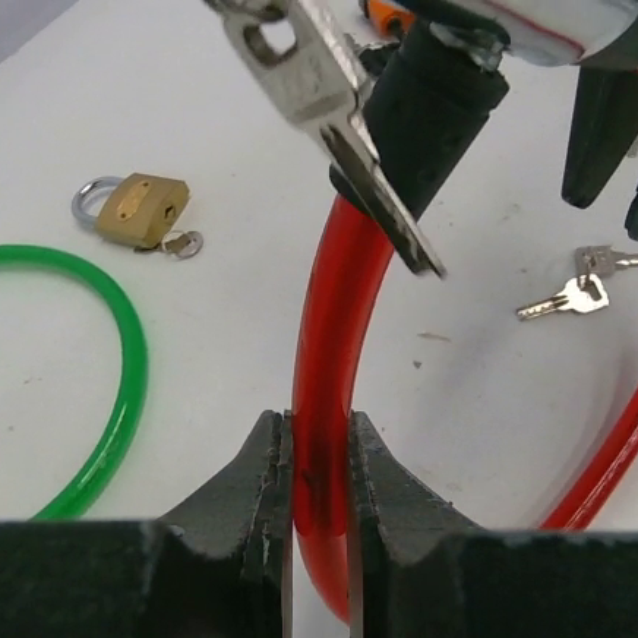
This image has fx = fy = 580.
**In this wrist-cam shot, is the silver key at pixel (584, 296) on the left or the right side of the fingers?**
Hmm, right.

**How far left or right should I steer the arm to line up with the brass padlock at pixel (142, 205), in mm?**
Maybe 110 mm left.

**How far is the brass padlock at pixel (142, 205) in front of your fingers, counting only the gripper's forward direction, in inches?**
7.9 in forward.

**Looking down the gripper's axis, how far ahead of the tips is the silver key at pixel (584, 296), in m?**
About 0.112 m along the axis.

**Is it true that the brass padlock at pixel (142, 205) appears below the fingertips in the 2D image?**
No.

